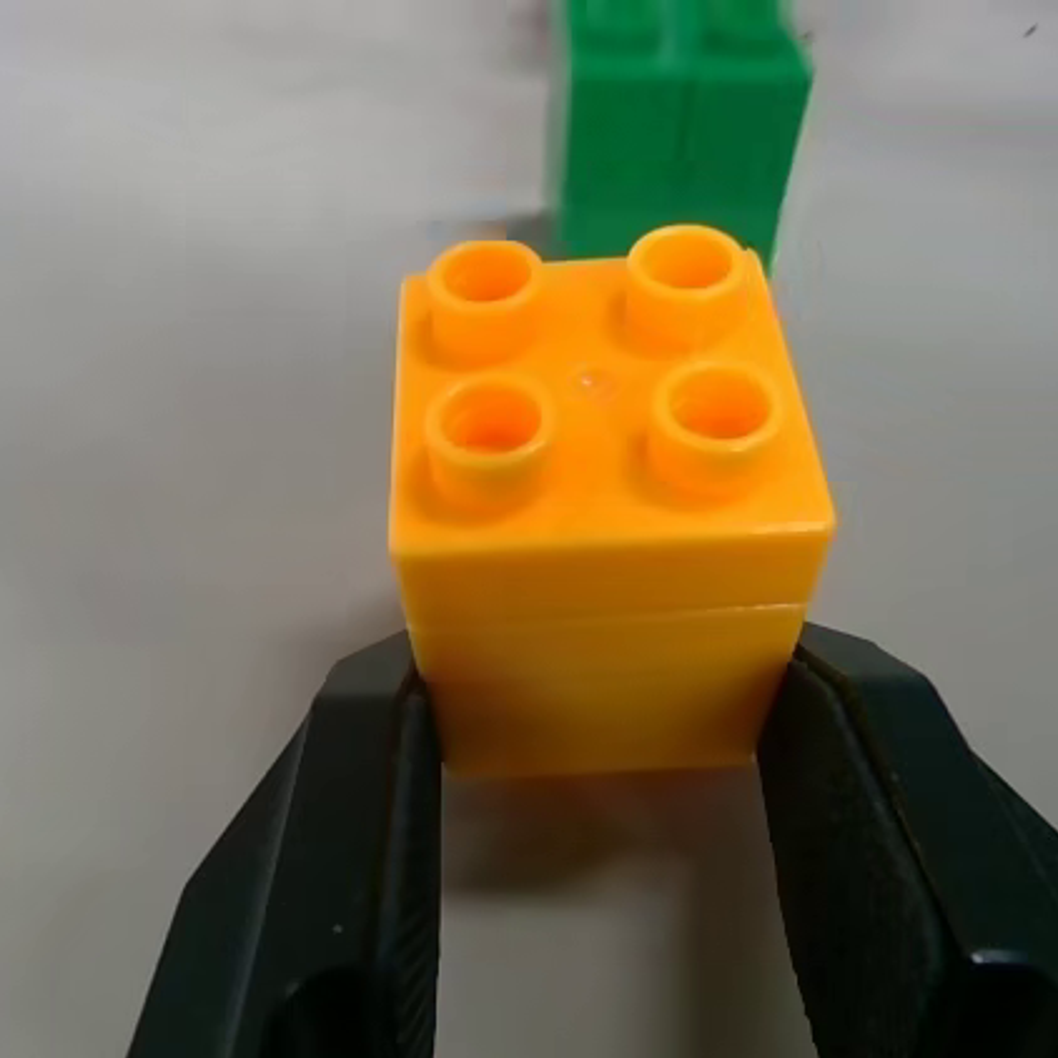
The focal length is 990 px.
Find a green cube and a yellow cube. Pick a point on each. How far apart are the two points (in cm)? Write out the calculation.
Green cube: pixel (680, 114), depth ≈ 12.7 cm
Yellow cube: pixel (607, 502), depth ≈ 7.6 cm
Gap in the image plane ≈ 5.8 cm
Depth gap = 12.7 - 7.6 = 5.1 cm
Distance = √(gap in the image plane² + depth gap²) = √(5.8² + 5.1²) = 7.7 cm
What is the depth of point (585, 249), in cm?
14.2
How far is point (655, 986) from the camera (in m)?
0.088
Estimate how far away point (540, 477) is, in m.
0.076
